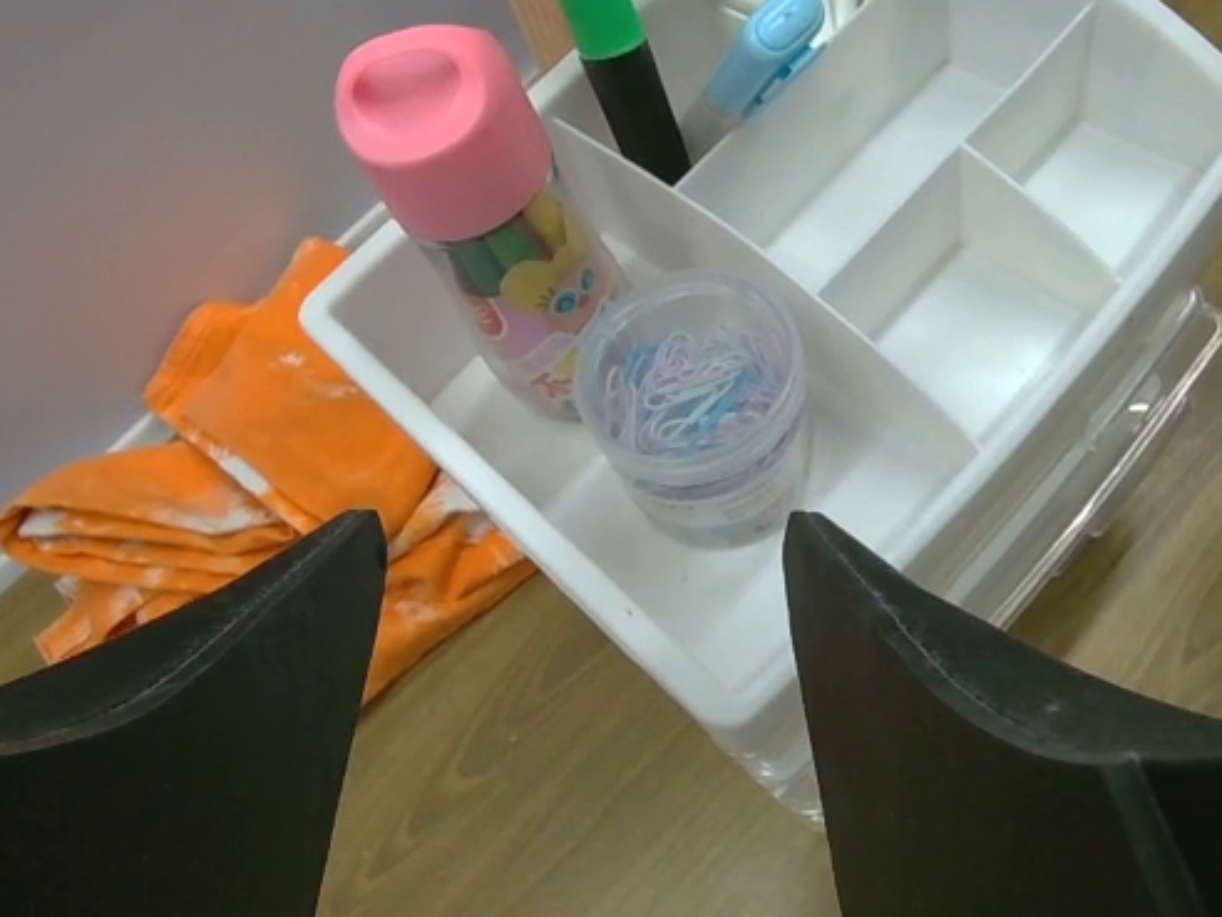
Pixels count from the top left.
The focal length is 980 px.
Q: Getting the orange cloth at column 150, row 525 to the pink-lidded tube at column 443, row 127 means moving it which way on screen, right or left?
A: right
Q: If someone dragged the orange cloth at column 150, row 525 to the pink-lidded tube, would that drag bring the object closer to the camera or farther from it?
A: closer
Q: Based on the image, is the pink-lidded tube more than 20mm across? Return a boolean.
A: true
